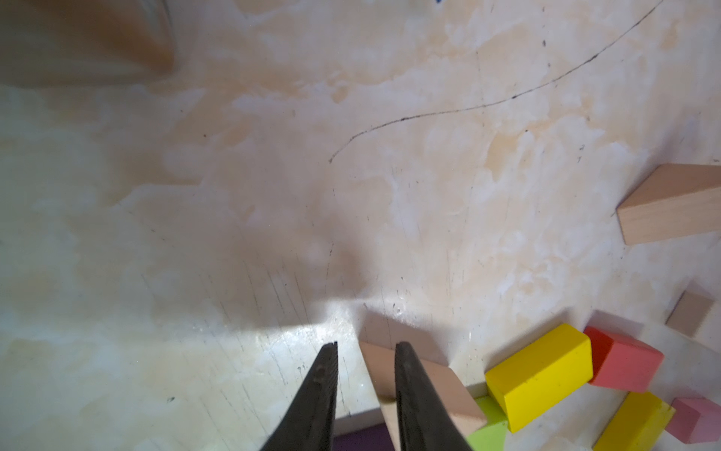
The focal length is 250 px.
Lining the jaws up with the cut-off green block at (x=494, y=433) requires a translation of 0.071 m to the right and 0.070 m down.
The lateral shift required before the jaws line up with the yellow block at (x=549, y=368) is 0.102 m to the right.
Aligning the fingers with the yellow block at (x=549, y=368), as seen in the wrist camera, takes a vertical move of 0.043 m down.
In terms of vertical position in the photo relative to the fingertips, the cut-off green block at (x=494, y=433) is further down.
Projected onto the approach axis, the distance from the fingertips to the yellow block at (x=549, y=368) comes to 0.025 m.
